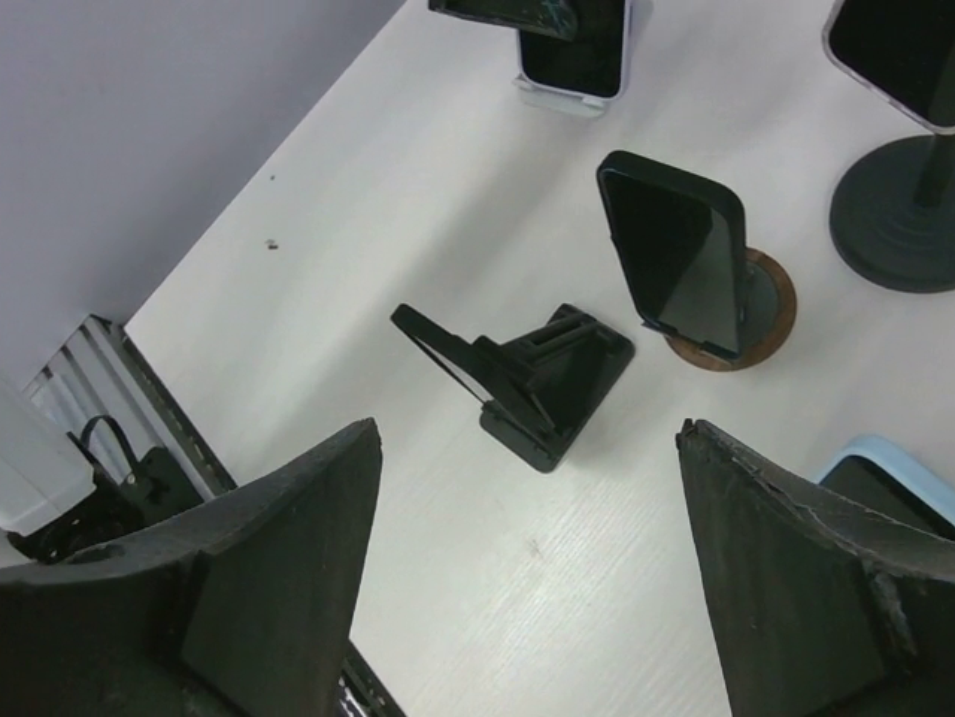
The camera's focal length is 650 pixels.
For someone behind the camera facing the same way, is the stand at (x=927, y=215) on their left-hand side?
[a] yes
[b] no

[b] no

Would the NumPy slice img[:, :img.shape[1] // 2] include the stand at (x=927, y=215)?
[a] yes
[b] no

[b] no

